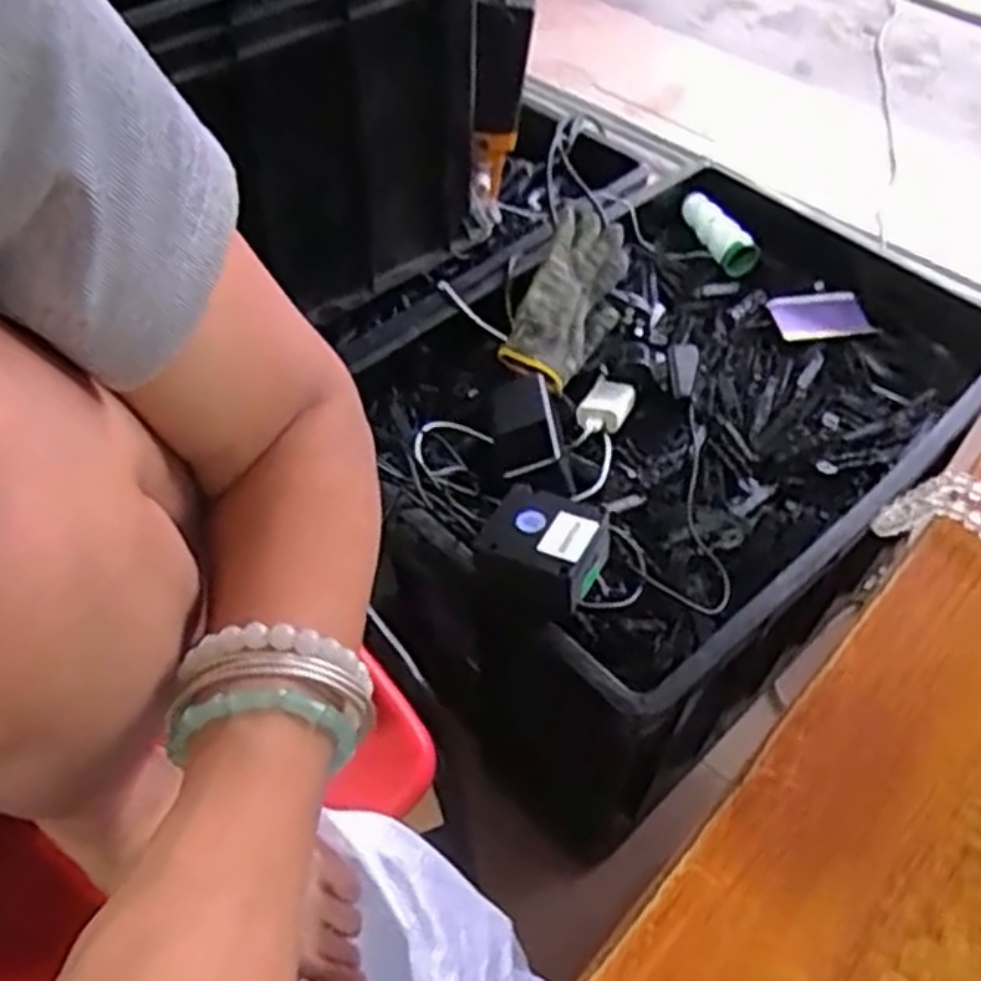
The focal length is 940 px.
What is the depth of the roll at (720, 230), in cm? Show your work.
Edge pixels: (686, 194), (751, 270)
Real size ≈ 11.1 cm
Size in pixels = √((751 − 686)² + (270 − 194)²) = 100 px
Depth = focal length × real size ÷ size in pixels = 940 × 11.1 ÷ 100 = 104.3 cm
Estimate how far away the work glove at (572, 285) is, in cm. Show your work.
Edge pixels: (621, 225), (549, 385)
Real size ≈ 16.9 cm
Size in pixels = √((621 − 549)² + (385 − 225)²) = 175 px
Depth = focal length × real size ÷ size in pixels = 940 × 16.9 ÷ 175 = 90.8 cm
